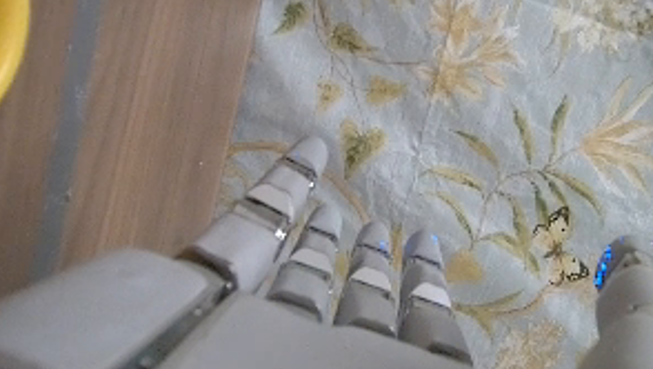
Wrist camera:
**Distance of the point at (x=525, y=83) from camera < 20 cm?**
no

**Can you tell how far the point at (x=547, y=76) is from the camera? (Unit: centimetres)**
I'd say 47.3 cm.

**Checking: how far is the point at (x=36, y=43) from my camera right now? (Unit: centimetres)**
21.4 cm, roughly.

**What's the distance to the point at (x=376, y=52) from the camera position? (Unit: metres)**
Close to 0.488 m.

